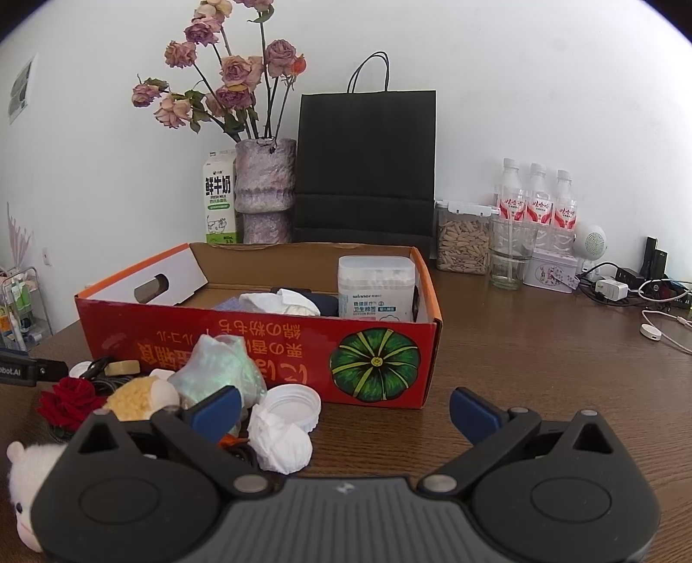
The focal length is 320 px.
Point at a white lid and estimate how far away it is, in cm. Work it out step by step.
Position in the image: (296, 403)
Endpoints: (269, 389), (319, 415)
Size in pixels = sqrt((319 - 269)^2 + (415 - 389)^2) = 56 px
Real size: about 3.8 cm
Depth = focal length * real size / size in pixels = 320 * 3.8 / 56 = 21.7 cm
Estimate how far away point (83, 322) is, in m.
0.237
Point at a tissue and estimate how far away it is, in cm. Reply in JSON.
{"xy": [282, 446], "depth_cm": 16.5}
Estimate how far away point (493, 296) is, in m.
0.445
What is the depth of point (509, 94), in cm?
48.4
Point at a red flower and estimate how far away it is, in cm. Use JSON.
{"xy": [80, 392], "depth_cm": 16.4}
